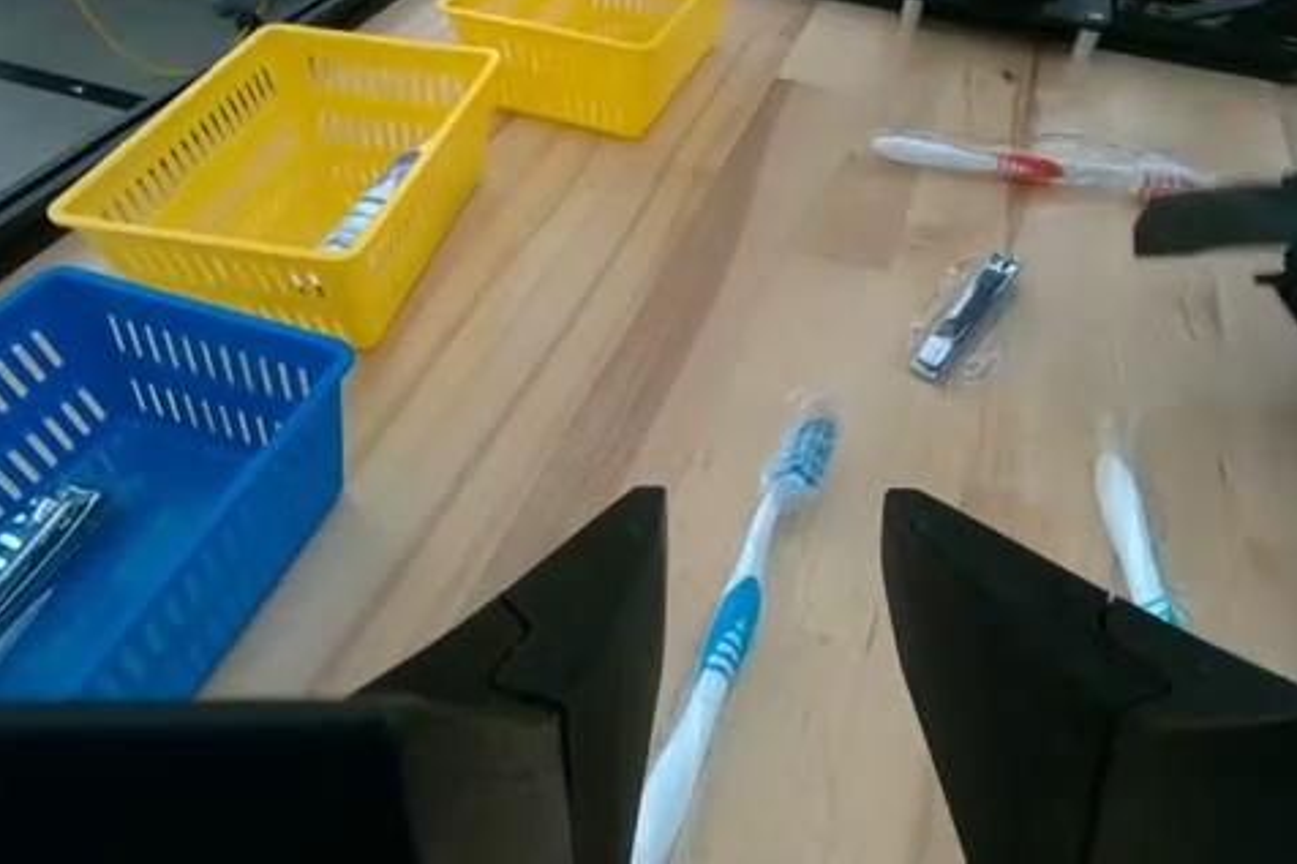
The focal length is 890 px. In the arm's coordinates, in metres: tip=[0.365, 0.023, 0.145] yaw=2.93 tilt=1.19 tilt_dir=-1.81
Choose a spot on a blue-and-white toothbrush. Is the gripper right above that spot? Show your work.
Blue-and-white toothbrush: at (745, 620)
Spot straight below the gripper: below the picture
Gap right in the picture ≈ 0.011 m
Gap up in the picture ≈ 0.075 m
Picture right, in the arm's axes = (cos(yaw), sin(yaw)) = (cos(2.93), sin(2.93)) = (-0.978, 0.210)
Picture up, in the arm's axes = (-sin(yaw), cos(yaw)) = (-0.210, -0.978)
Move = gap right × picture right + gap up × picture up = 0.011 × (-0.978, 0.210) + 0.075 × (-0.210, -0.978) = (-0.027, -0.071) m
New position = tip + move = (0.365, 0.023) + (-0.027, -0.071) = (0.338, -0.048) m
Length of the move = √((-0.027)² + (-0.071)²) = 0.076 m
Lined up (within 0.02 m)? 0.076 ≥ 0.02, so no
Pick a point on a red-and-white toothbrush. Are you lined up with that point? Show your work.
Red-and-white toothbrush: at (1034, 164)
Spot straight below the gripper: below the picture
Gap right in the picture ≈ 0.162 m
Gap up in the picture ≈ 0.323 m
Picture right, in the arm's axes = (cos(yaw), sin(yaw)) = (cos(2.93), sin(2.93)) = (-0.978, 0.210)
Picture up, in the arm's axes = (-sin(yaw), cos(yaw)) = (-0.210, -0.978)
Move = gap right × picture right + gap up × picture up = 0.162 × (-0.978, 0.210) + 0.323 × (-0.210, -0.978) = (-0.226, -0.282) m
New position = tip + move = (0.365, 0.023) + (-0.226, -0.282) = (0.139, -0.259) m
Length of the move = √((-0.226)² + (-0.282)²) = 0.361 m
Lined up (within 0.02 m)? 0.361 ≥ 0.02, so no
